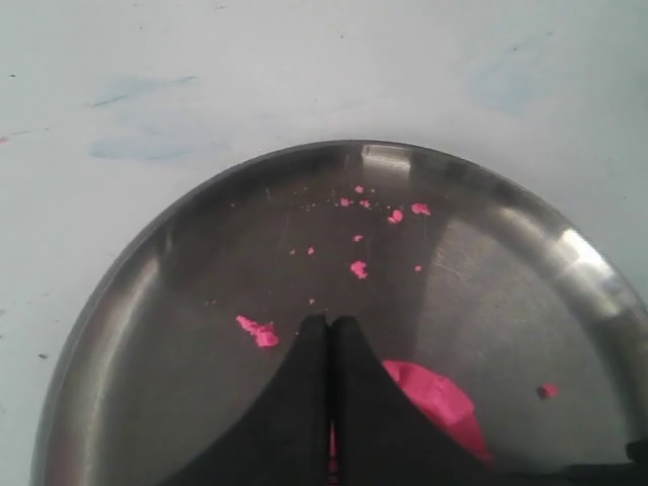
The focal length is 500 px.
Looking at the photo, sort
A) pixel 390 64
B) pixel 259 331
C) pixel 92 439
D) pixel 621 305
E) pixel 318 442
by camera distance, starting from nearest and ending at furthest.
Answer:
pixel 318 442, pixel 92 439, pixel 259 331, pixel 621 305, pixel 390 64

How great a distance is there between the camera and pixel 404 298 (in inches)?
9.02

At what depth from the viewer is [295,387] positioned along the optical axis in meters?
0.084

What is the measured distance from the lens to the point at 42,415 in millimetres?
170

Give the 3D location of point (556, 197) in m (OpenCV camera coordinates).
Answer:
(0.133, -0.013, 0.287)

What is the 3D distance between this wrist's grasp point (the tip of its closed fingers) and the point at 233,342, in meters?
0.092

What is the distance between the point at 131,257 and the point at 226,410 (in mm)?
70

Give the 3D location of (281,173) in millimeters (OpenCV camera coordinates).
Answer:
(-20, -23, 241)

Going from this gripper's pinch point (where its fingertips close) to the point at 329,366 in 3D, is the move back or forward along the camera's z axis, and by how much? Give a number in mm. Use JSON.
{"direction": "back", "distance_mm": 28}

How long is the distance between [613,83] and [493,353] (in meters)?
0.241

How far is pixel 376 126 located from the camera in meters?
0.286

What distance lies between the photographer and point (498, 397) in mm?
216

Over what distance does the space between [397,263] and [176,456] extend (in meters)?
0.123

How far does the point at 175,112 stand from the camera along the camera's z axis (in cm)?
26.0

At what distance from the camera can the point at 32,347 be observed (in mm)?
189

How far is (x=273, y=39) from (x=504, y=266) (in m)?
0.187

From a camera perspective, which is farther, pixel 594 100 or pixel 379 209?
pixel 594 100

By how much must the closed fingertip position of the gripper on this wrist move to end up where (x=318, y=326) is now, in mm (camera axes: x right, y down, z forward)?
(-3, -9, -11)

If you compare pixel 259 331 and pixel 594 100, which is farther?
pixel 594 100

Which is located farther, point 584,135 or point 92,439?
point 584,135

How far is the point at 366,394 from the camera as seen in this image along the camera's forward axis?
82 millimetres

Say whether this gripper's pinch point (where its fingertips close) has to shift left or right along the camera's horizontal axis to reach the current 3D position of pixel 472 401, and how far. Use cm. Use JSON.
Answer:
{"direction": "right", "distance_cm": 6.2}

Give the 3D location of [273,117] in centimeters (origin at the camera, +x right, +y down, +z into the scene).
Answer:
(-2.7, -5.6, 27.2)

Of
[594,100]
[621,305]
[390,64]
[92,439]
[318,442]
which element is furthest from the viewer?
[594,100]

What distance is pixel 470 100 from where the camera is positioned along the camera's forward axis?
31.4 centimetres

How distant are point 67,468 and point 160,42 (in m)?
0.218

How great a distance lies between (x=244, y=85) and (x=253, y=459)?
0.243 metres
